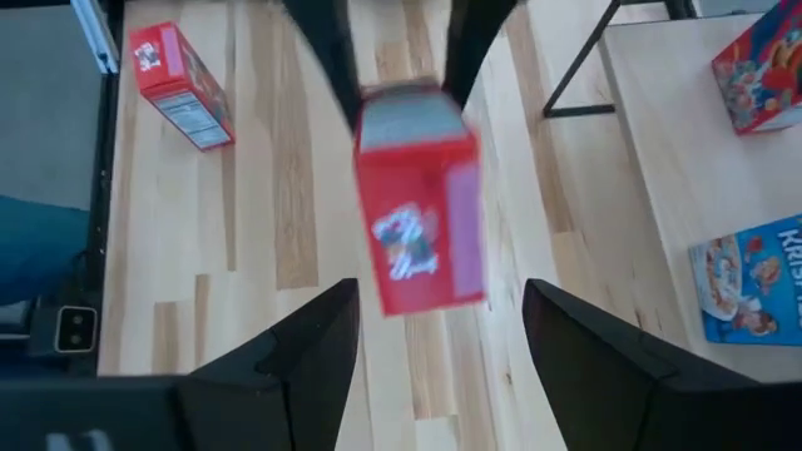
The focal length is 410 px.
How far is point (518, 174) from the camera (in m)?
0.483
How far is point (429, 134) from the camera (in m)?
0.132
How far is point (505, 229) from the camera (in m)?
0.464
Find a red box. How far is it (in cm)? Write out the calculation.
Location: (416, 154)
Edge pixels: (361, 205), (479, 187)
Apparent size = √((479 - 361)² + (205 - 187)²) = 119 px
True size ≈ 3.7 cm
Distance = focal length × true size / apparent size = 410 × 3.7 / 119 = 12.7 cm
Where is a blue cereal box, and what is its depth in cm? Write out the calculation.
Location: (744, 263)
Edge pixels: (746, 231), (746, 343)
Apparent size = 343 - 231 = 112 px
True size ≈ 7.3 cm
Distance = focal length × true size / apparent size = 410 × 7.3 / 112 = 26.7 cm
